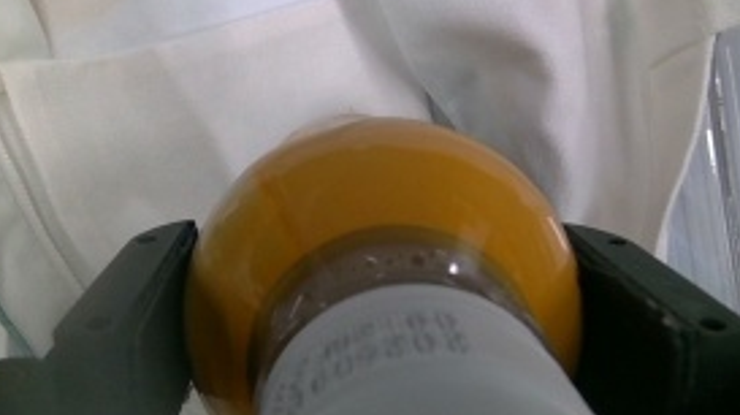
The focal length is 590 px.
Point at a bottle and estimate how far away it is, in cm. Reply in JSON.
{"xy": [383, 305], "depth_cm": 6.3}
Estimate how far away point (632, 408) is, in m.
0.08
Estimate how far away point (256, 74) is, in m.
0.23
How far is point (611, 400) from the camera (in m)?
0.09
